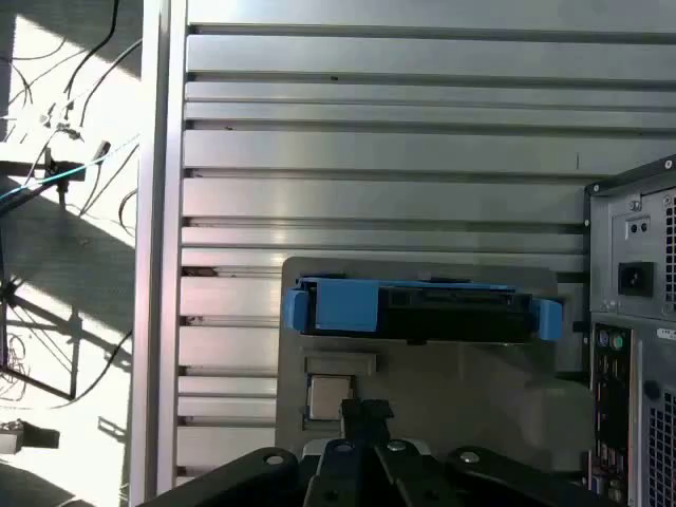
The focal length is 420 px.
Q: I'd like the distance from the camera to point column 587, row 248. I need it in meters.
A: approx. 0.339 m
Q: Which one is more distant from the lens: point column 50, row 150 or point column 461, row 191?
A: point column 50, row 150
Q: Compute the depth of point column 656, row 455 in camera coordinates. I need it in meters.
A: approx. 0.256 m
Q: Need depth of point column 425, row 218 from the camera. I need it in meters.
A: approx. 0.340 m
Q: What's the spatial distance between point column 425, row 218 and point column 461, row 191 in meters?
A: approx. 0.037 m
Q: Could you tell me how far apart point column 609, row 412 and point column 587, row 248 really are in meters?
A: approx. 0.126 m
